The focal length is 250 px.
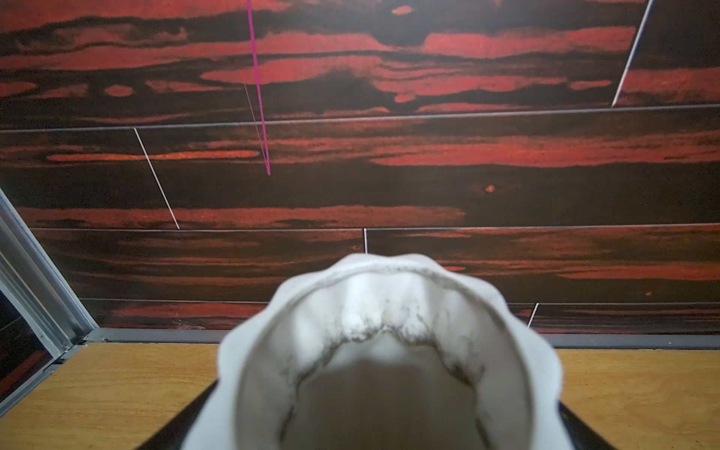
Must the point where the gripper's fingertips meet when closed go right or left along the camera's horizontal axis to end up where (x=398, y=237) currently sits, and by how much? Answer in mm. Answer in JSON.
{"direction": "right", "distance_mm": 38}

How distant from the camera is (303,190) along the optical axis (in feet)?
0.84

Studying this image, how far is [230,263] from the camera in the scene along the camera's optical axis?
12.15 inches

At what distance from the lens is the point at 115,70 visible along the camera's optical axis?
8.51 inches

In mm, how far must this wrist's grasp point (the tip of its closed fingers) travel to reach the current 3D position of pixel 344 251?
197

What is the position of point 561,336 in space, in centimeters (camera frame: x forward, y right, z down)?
(33.6, 26.4, 13.9)

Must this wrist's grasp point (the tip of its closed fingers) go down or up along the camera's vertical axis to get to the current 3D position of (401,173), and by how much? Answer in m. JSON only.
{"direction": "up", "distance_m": 0.098}

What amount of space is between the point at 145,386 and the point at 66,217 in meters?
0.20

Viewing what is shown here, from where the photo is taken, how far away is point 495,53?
19.8cm

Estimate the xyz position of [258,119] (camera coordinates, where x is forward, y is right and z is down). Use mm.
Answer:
(228, -96, -90)

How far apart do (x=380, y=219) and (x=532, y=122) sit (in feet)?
0.52

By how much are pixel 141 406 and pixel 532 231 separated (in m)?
0.46

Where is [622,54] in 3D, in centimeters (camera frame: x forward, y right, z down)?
(19.4, 19.9, -12.4)

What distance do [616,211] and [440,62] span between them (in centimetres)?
23.0

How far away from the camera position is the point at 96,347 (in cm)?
33.5

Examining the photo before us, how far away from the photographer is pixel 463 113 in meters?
0.22

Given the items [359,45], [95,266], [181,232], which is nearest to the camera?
[359,45]

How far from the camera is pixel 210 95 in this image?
0.22 meters

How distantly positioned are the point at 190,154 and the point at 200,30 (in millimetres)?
101

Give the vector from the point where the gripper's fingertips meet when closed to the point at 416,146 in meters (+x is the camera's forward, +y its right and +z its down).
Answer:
(0.138, 0.048, -0.119)

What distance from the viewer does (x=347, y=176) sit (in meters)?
0.25

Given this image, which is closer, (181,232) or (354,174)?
(354,174)

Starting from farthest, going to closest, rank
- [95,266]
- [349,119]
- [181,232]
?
1. [95,266]
2. [181,232]
3. [349,119]

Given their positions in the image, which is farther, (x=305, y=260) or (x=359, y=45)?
(x=305, y=260)

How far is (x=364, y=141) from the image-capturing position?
0.23 metres

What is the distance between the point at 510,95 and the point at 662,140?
0.471 ft
